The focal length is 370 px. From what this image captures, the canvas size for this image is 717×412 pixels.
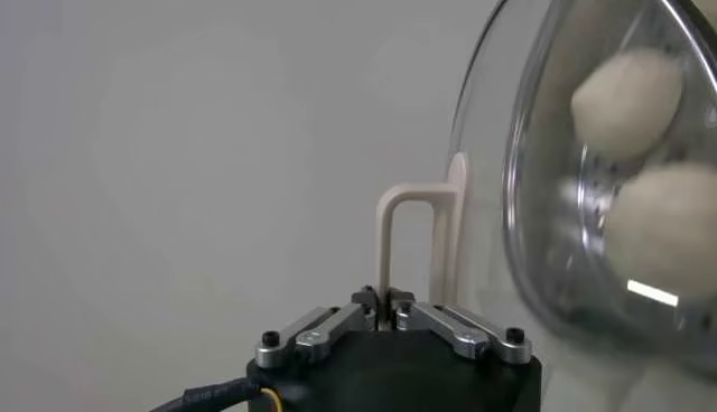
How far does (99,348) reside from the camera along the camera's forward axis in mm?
590

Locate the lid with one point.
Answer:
(583, 291)

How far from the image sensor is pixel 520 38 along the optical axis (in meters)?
0.495

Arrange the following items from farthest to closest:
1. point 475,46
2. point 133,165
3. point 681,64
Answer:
point 133,165, point 475,46, point 681,64

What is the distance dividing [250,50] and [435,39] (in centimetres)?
25.8

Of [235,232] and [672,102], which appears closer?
[672,102]

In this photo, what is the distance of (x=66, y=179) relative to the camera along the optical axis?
0.549 meters

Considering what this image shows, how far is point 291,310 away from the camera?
57.0 cm

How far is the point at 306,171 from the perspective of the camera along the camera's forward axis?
1.759ft

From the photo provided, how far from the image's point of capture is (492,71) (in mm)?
506

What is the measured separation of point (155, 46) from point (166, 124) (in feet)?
0.361

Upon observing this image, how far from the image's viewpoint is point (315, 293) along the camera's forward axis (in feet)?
1.861

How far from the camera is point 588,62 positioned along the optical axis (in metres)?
0.294

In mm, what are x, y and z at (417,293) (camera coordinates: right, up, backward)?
(84, -129, -563)

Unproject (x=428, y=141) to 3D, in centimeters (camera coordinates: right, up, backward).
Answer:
(9.5, 9.6, -52.3)

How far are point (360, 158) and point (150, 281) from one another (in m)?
0.379

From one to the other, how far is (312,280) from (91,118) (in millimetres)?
405

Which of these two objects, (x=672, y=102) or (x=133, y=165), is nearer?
(x=672, y=102)
